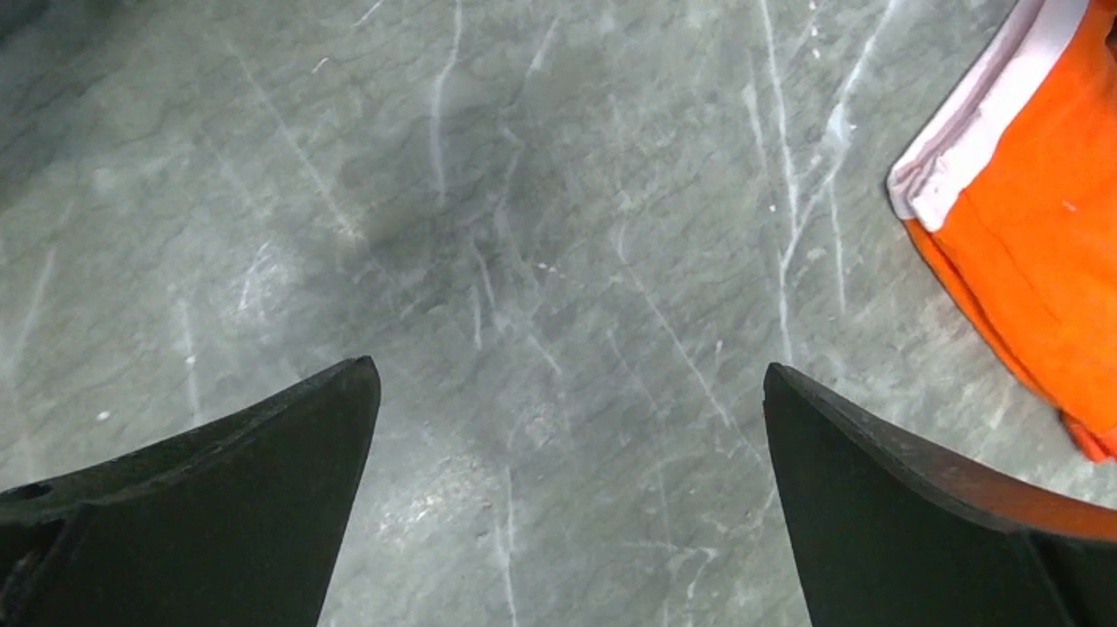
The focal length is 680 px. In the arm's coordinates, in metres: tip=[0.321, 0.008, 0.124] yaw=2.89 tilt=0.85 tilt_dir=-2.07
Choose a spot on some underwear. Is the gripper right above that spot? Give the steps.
Underwear: pixel (1088, 235)
Where the gripper would land: (500, 321)
Gap right in the picture: about 0.277 m
Gap up in the picture: about 0.036 m
Picture right, in the arm's axes = (cos(yaw), sin(yaw)) = (cos(2.89), sin(2.89)) = (-0.969, 0.249)
Picture up, in the arm's axes = (-sin(yaw), cos(yaw)) = (-0.249, -0.969)
Move = gap right * picture right + gap up * picture up = 0.277 * (-0.969, 0.249) + 0.036 * (-0.249, -0.969) = (-0.277, 0.034) m
New position = tip + move = (0.321, 0.008) + (-0.277, 0.034) = (0.044, 0.042) m
Distance to move = sqrt((-0.277)^2 + 0.034^2) = 0.279 m
Lined up (within 0.02 m)? 0.279 >= 0.02, so no
